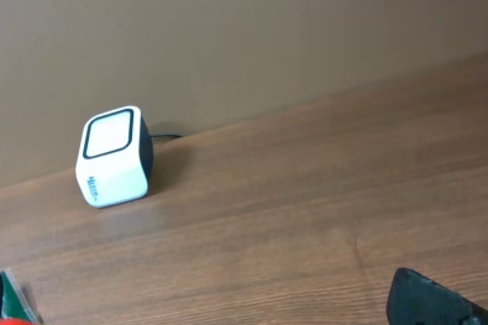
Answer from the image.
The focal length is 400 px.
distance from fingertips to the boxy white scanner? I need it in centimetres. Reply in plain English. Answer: Around 42.7 cm, I'd say.
